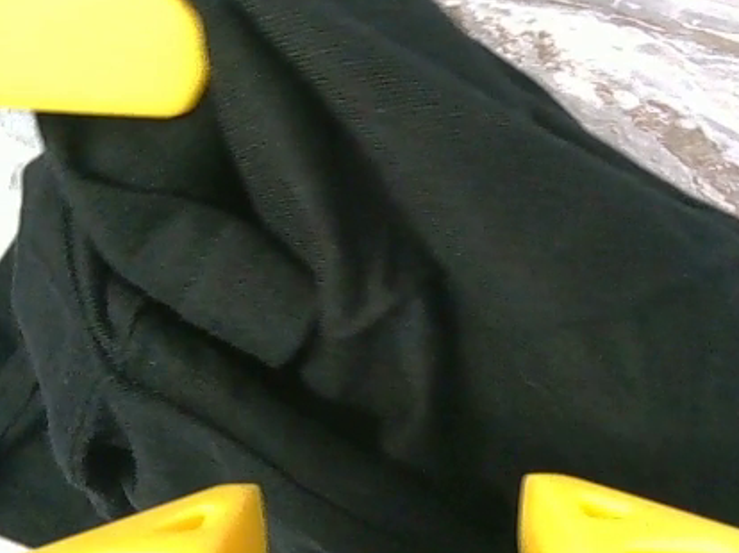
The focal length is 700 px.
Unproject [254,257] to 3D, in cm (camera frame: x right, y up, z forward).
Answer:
(-2.0, 0.3, 11.9)

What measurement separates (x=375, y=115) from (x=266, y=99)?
0.017m

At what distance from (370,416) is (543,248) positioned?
1.76 inches

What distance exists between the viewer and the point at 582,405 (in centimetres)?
11.8

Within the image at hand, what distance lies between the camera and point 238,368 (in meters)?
0.125

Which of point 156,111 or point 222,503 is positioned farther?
point 156,111

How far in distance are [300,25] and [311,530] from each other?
0.083m

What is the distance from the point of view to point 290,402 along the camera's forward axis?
12.7cm

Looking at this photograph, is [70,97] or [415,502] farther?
[415,502]

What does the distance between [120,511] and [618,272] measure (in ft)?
0.391

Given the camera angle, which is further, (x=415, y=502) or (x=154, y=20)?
(x=415, y=502)

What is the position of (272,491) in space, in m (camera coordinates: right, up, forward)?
(-0.017, -0.037, 0.121)

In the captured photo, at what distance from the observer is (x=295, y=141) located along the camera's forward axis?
0.360 ft

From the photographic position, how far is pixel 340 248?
114 millimetres

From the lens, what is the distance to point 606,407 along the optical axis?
117mm

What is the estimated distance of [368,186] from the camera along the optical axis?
0.116 m

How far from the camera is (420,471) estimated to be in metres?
0.129

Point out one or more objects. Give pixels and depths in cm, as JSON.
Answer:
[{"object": "crumpled shirt", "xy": [436, 284], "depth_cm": 12.1}]
